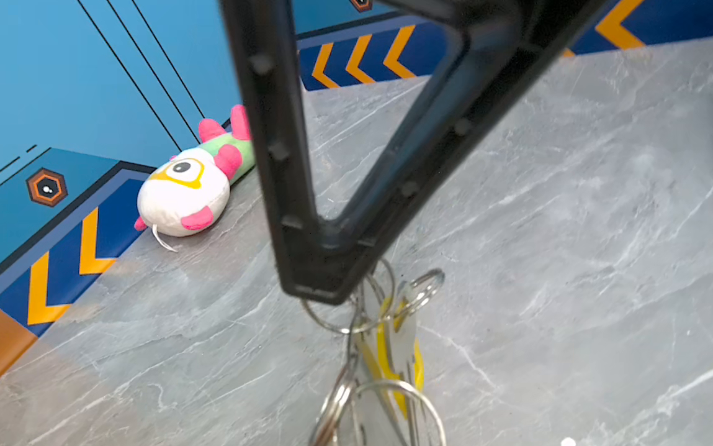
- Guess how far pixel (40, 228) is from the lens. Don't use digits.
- Twenty-two inches.
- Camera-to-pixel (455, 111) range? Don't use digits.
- Three inches.
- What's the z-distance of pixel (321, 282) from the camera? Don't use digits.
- Four inches.
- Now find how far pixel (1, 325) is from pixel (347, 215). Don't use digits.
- Twenty-five inches.
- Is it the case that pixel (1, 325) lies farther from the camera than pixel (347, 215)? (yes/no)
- Yes.
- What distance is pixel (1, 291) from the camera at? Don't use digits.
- Twenty inches.
